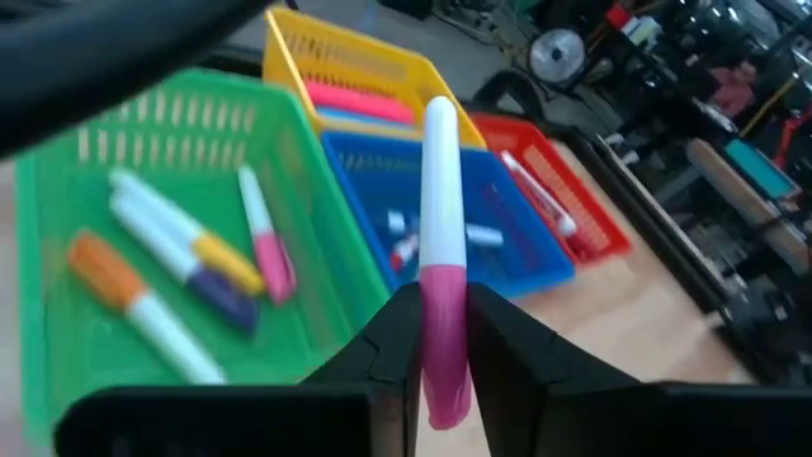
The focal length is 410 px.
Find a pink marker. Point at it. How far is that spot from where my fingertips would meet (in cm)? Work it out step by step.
Where the fingertips would meet: at (446, 304), depth ≈ 11.0 cm
Pink marker: at (447, 376), depth ≈ 9.5 cm
Ahead = object depth - fingertip depth = 9.5 - 11.0 = -1.5 cm
Right of the fingertips ≈ -0.1 cm
Down from the fingertips ≈ 1.4 cm
Distance = √(ahead² + right² + down²) = √((-1.5)² + (-0.1)² + 1.4²) = 2.1 cm
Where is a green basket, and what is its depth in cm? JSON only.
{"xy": [212, 121], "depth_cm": 20.7}
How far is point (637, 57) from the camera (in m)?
3.608
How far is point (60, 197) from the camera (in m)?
0.172
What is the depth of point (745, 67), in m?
3.204
